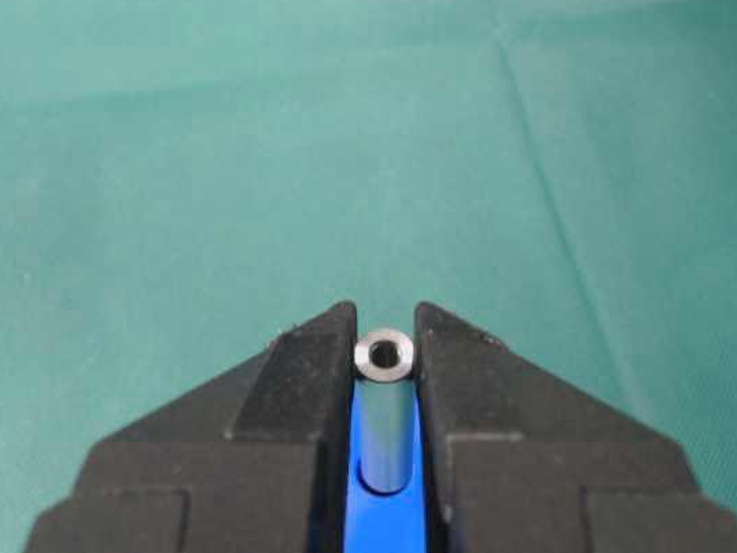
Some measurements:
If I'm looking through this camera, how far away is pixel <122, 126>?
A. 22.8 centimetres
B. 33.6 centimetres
B.
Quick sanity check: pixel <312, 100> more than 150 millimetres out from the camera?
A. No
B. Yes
B.
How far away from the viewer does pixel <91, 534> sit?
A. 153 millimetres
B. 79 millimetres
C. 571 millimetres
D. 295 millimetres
B.
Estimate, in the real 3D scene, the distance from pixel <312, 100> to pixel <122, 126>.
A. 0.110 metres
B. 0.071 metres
B.
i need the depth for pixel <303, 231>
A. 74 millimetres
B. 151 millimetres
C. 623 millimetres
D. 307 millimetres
D.
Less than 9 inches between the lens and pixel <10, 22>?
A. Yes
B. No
B.
